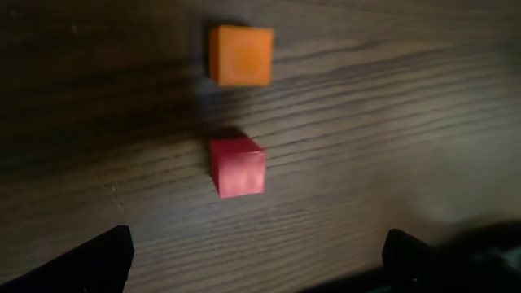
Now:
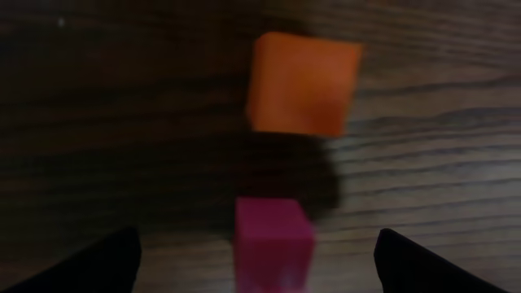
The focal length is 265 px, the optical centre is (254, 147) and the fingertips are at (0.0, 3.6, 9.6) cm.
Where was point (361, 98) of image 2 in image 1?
[282, 64]
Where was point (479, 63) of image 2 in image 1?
[349, 35]
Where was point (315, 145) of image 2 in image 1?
[255, 99]
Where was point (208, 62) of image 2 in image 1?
[179, 48]
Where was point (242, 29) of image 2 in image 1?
[200, 25]
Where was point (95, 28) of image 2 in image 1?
[98, 30]
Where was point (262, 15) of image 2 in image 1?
[212, 13]
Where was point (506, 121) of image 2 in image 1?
[371, 71]
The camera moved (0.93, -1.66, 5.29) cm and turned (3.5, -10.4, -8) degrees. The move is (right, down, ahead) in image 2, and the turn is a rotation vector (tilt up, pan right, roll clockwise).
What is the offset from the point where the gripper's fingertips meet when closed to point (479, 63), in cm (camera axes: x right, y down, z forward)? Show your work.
Match in image 1: (349, 35)
Lens distortion: small
With the camera's turn undone = (349, 35) rotated by (-3.5, 10.4, 8) degrees = (420, 63)
Shift in x = 420 - 479 = -59 px
Pixels from centre = 420 - 254 = 166 px
Depth = (focal length * move right - pixels from centre * move ahead) / shift = (265 * 0.93 - 166 * 5.29) / (-59) = (246.45 - 878.14) / (-59) = -631.69 / (-59) = 10.7 cm
Right of the camera = (x - centre x) * depth / focal length = (479 - 254) * 10.7 / 265 = 9.1 cm
Down from the camera = (y - centre y) * depth / focal length = (63 - 147) * 10.7 / 265 = -3.4 cm
Offset = (right, down, depth) - fingertips = (9.1, -3.4, 10.7) - (0.0, 3.6, 9.6) = (9.1, -7.0, 1.1) cm
If I closed now, would that point be between the fingertips? no
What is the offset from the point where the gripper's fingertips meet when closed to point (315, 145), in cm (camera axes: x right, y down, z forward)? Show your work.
Match in image 1: (255, 99)
Lens distortion: small
With the camera's turn undone = (255, 99) rotated by (-3.5, 10.4, 8) degrees = (309, 119)
Shift in y = 119 - 145 = -26 px
Pixels from centre = 119 - 147 = -28 px
Depth = (focal length * move down - pixels from centre * move ahead) / shift = (265 * (-1.66) - (-28) * 5.29) / (-26) = (-439.9 - (-148.12)) / (-26) = -291.78 / (-26) = 11.2 cm
Right of the camera = (x - centre x) * depth / focal length = (315 - 254) * 11.2 / 265 = 2.6 cm
Down from the camera = (y - centre y) * depth / focal length = (145 - 147) * 11.2 / 265 = -0.1 cm
Offset = (right, down, depth) - fingertips = (2.6, -0.1, 11.2) - (0.0, 3.6, 9.6) = (2.6, -3.7, 1.6) cm
If I closed now, would that point be between the fingertips? no
